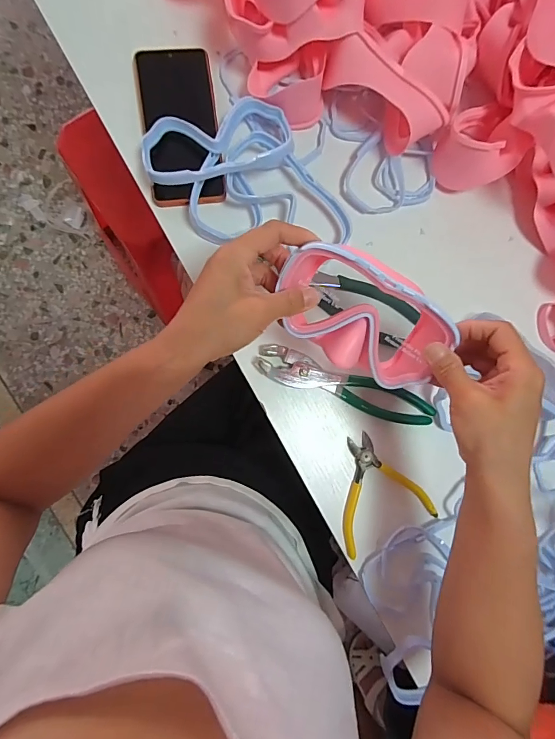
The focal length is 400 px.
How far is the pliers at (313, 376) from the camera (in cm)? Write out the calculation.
Opposite edges: (255, 356), (433, 419)
Physical size across the view ≈ 20.2 cm
Size in the image = √((433 - 255)² + (419 - 356)²) = 189 px
Distance = focal length × physical size / size in the image = 400 × 20.2 / 189 = 42.8 cm
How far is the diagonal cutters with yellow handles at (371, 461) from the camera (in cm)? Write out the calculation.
Opposite edges: (349, 437), (350, 560)
Physical size across the view ≈ 13.3 cm
Size in the image = √((350 - 349)² + (560 - 437)²) = 123 px
Distance = focal length × physical size / size in the image = 400 × 13.3 / 123 = 43.3 cm
